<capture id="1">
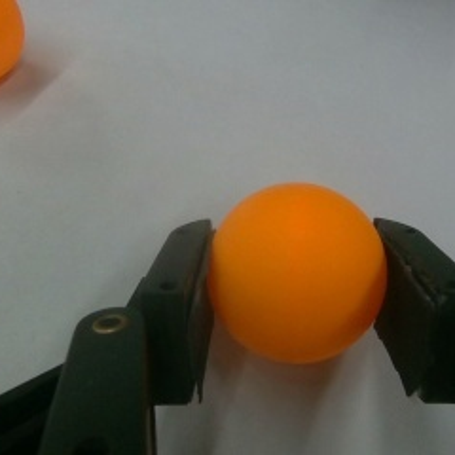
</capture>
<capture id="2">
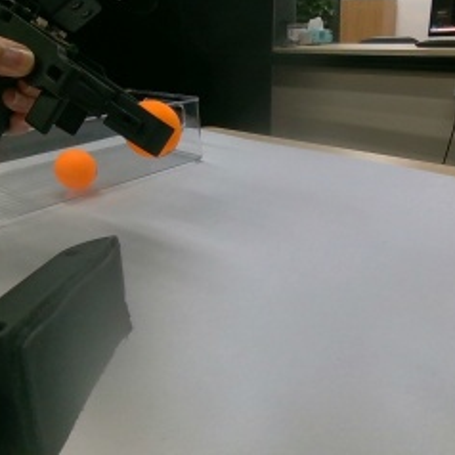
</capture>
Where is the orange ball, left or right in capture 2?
Left
